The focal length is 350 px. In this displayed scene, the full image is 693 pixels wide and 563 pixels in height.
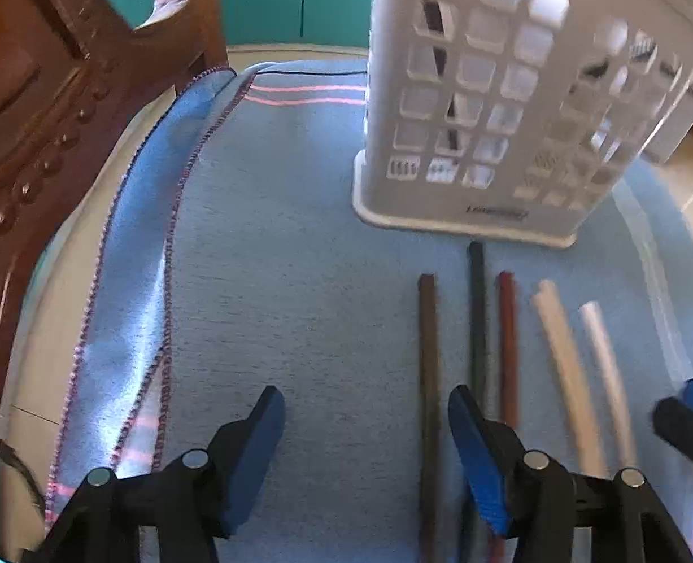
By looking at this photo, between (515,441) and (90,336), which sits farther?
(90,336)

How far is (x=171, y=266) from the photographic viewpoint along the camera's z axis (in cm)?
14.4

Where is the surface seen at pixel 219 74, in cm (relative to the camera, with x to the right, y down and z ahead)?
(-9.0, -14.7, 20.2)

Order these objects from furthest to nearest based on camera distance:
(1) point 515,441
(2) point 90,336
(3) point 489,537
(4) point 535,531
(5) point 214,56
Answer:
1. (5) point 214,56
2. (2) point 90,336
3. (3) point 489,537
4. (1) point 515,441
5. (4) point 535,531

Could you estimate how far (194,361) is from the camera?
0.130m

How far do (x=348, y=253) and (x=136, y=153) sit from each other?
13.0cm

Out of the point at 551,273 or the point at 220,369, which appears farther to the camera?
the point at 551,273

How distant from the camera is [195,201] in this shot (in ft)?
0.531

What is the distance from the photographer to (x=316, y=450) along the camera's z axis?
12.0 centimetres

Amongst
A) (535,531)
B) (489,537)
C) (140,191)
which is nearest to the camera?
(535,531)

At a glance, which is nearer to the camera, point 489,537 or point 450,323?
point 489,537

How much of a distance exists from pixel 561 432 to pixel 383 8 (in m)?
0.187

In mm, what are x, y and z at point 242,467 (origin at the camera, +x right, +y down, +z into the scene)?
(-27, 46, 75)

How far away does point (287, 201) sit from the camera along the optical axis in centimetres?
17.9

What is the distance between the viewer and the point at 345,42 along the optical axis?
1.252m

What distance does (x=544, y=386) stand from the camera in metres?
0.138

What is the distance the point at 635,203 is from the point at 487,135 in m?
0.186

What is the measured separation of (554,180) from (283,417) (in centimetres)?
16.2

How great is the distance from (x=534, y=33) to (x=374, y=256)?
124mm

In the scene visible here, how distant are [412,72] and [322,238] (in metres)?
0.090

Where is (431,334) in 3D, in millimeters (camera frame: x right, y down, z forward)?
(37, 23, 147)

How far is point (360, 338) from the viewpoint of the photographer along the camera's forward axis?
0.146 m

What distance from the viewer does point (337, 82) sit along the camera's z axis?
0.784 feet
